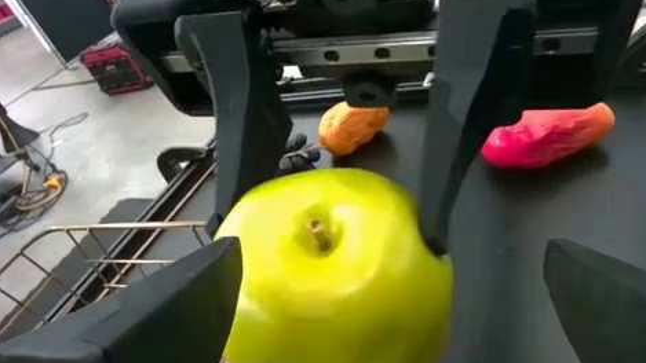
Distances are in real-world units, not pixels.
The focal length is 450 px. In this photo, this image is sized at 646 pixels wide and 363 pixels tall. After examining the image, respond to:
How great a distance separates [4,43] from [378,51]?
6.600m

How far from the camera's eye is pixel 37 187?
9.384 feet

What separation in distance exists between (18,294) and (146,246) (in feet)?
6.448

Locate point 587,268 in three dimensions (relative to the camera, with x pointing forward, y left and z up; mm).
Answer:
(86, -53, -18)

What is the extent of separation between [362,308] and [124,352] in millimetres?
59

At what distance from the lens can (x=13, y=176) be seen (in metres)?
2.986

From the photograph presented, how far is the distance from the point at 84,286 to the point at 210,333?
47.4cm

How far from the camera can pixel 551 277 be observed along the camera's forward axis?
0.100 meters

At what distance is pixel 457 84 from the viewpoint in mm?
134

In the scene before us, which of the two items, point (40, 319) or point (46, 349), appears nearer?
point (46, 349)

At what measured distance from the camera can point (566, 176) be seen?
0.394m

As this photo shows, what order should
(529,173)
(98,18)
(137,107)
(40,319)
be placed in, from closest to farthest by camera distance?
(529,173) → (40,319) → (137,107) → (98,18)

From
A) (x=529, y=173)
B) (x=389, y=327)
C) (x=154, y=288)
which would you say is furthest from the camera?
(x=529, y=173)

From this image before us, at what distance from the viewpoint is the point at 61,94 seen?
166.51 inches

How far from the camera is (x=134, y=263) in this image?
1.685 ft

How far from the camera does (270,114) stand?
0.587 ft

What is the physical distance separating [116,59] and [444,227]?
384.3cm

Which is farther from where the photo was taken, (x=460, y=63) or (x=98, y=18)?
(x=98, y=18)

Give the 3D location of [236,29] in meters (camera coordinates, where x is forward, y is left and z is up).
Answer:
(0.159, 0.030, 0.054)

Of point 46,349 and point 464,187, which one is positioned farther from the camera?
point 464,187

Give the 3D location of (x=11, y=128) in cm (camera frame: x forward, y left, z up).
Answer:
(316.0, 210.7, 36.1)

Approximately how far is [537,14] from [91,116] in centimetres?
392.9

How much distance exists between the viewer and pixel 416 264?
11.5cm
